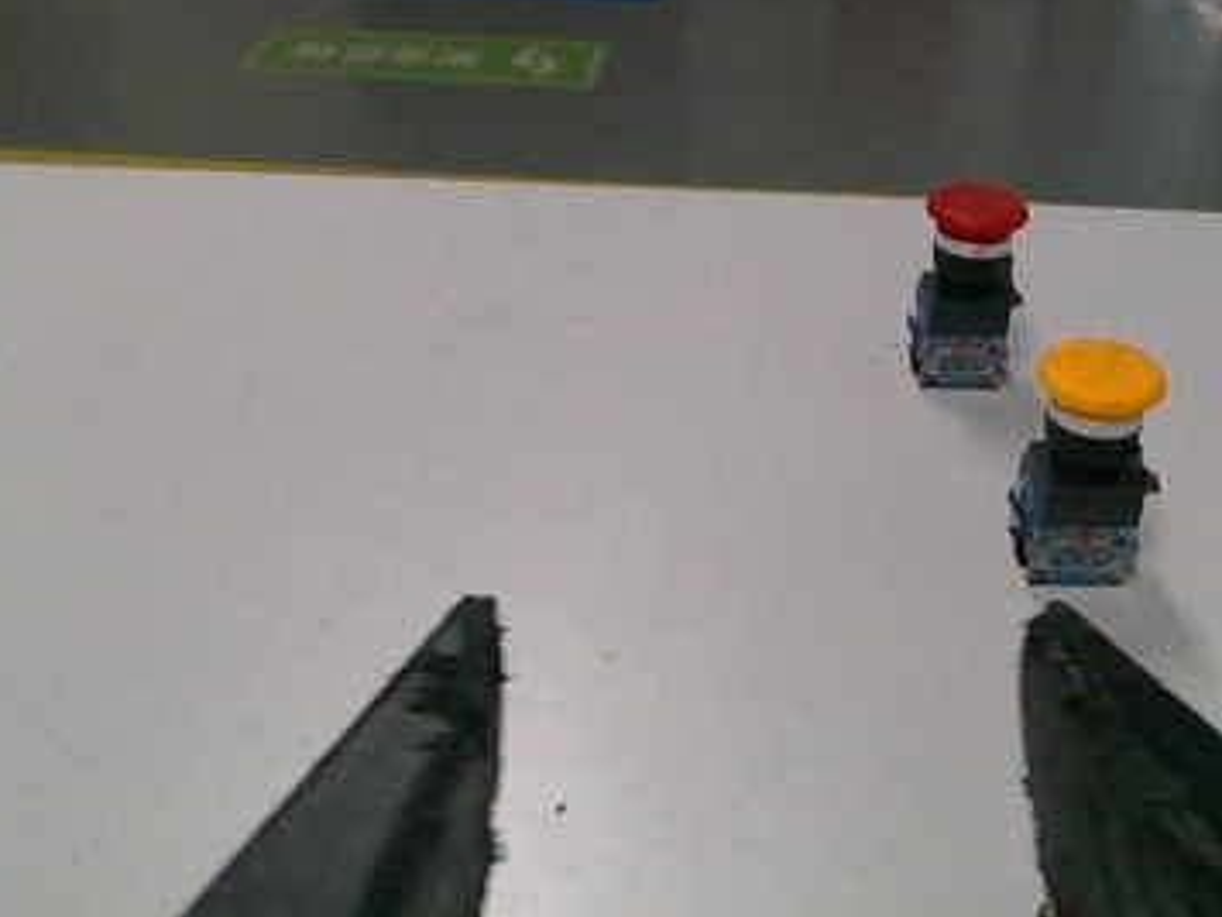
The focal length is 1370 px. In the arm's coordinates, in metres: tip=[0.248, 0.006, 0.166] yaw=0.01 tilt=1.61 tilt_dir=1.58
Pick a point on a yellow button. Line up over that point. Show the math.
Yellow button: pixel (1093, 465)
Where the gripper would land: below the picture
Error right in the picture: about 0.129 m
Error up in the picture: about 0.267 m
Picture right, in the arm's axes = (cos(yaw), sin(yaw)) = (cos(0.01), sin(0.01)) = (1.000, 0.010)
Picture up, in the arm's axes = (-sin(yaw), cos(yaw)) = (-0.010, 1.000)
Move = error right * picture right + error up * picture up = 0.129 * (1.000, 0.010) + 0.267 * (-0.010, 1.000) = (0.126, 0.268) m
Target = tip + move = (0.248, 0.006) + (0.126, 0.268) = (0.374, 0.274) m
Length of the move = sqrt(0.126^2 + 0.268^2) = 0.296 m
Lined up before moving (within 0.02 m)? 0.296 >= 0.02, so no
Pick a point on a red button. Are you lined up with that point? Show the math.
Red button: pixel (966, 283)
Where the gripper would land: below the picture
Error right in the picture: about 0.116 m
Error up in the picture: about 0.384 m
Picture right, in the arm's axes = (cos(yaw), sin(yaw)) = (cos(0.01), sin(0.01)) = (1.000, 0.010)
Picture up, in the arm's axes = (-sin(yaw), cos(yaw)) = (-0.010, 1.000)
Move = error right * picture right + error up * picture up = 0.116 * (1.000, 0.010) + 0.384 * (-0.010, 1.000) = (0.112, 0.385) m
Target = tip + move = (0.248, 0.006) + (0.112, 0.385) = (0.360, 0.391) m
Length of the move = sqrt(0.112^2 + 0.385^2) = 0.401 m
Lined up (within 0.02 m)? 0.401 >= 0.02, so no
